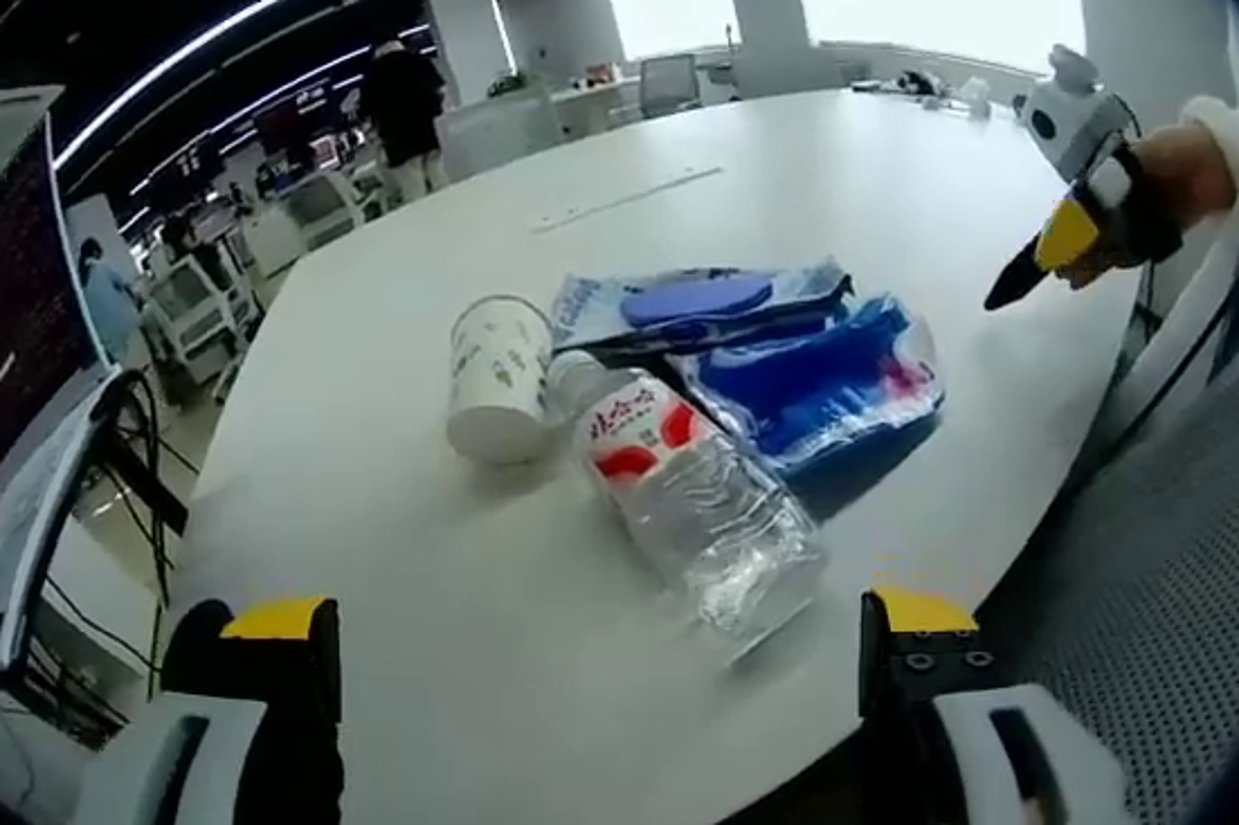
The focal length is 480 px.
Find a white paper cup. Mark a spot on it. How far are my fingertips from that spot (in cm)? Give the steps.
Where the fingertips would meet: pixel (590, 575), depth ≈ 12.4 cm
White paper cup: pixel (502, 342), depth ≈ 25.3 cm
Ahead = object depth - fingertip depth = 25.3 - 12.4 = 12.9 cm
Right of the fingertips ≈ -5.0 cm
Down from the fingertips ≈ -7.8 cm
Total distance = √(ahead² + right² + down²) = √(12.9² + (-5.0)² + (-7.8)²) = 15.9 cm
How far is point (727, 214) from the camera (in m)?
0.484
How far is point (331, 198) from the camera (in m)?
2.258
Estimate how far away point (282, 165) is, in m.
2.098
